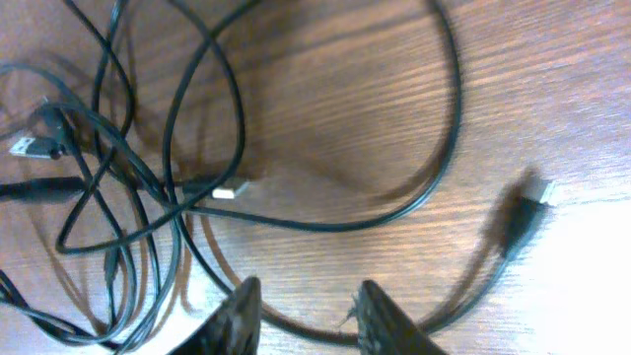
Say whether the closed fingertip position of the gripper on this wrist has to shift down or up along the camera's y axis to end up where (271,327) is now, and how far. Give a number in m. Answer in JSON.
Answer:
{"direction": "down", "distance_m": 0.040}

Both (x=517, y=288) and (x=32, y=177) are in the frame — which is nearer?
(x=517, y=288)

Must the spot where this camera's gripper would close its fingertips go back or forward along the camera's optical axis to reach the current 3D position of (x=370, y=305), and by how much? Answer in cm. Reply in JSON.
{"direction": "back", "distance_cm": 1.8}

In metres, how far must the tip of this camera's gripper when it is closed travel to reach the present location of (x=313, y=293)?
0.055

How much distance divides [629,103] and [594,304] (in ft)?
0.214

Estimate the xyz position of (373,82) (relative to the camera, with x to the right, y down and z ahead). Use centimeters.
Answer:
(2.4, -3.7, 12.5)

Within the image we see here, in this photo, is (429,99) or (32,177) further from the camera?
(32,177)

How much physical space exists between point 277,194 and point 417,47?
0.084m

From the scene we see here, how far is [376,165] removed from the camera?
0.128 m

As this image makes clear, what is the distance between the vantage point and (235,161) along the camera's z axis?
0.151m

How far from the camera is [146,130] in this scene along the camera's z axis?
6.88 inches

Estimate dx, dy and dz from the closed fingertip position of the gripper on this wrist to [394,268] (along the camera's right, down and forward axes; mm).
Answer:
(34, 3, 35)

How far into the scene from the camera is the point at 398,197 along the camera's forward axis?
126 mm

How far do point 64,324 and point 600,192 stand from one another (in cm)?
30.5

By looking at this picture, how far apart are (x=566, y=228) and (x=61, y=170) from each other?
0.272 metres

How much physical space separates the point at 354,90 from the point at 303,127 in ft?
0.088

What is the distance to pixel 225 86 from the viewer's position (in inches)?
5.97

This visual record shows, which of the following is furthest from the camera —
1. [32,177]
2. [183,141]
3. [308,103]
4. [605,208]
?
[32,177]

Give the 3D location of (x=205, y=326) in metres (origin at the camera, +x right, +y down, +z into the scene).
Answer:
(-0.021, 0.030, 0.064)

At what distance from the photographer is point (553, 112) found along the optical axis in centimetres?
10.3

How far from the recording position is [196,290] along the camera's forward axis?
0.174 meters

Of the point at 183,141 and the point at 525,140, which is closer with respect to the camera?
the point at 525,140

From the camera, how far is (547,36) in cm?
10.2

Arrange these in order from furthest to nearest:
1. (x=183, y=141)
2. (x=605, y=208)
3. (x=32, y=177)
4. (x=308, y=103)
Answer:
(x=32, y=177), (x=183, y=141), (x=308, y=103), (x=605, y=208)

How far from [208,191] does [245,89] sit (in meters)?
0.051

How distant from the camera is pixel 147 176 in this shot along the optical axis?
16.9cm

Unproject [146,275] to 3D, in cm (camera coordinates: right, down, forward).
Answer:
(-9.9, 5.9, 18.9)
